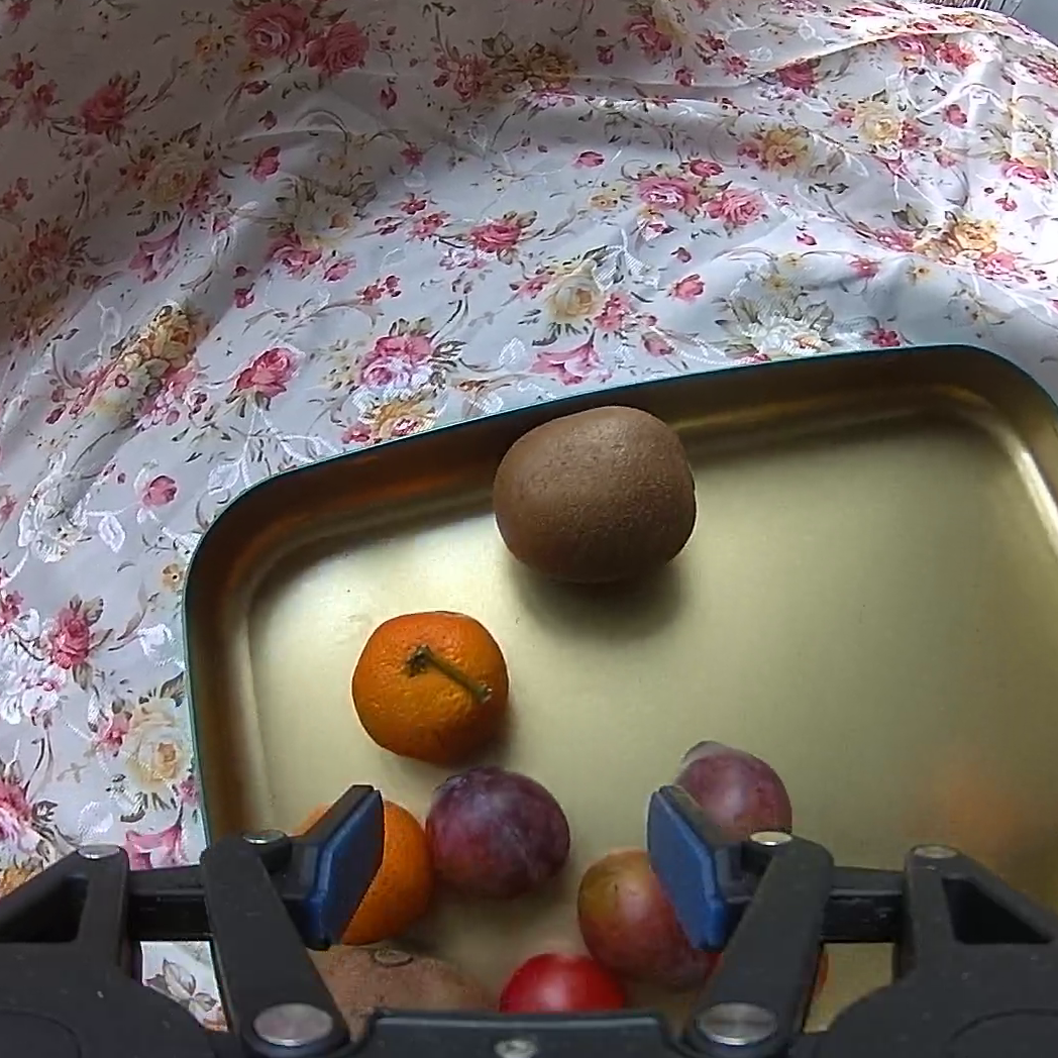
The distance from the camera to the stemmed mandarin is 195 mm.
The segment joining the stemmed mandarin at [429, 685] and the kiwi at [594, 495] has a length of 67 mm.
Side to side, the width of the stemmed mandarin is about 43 mm.
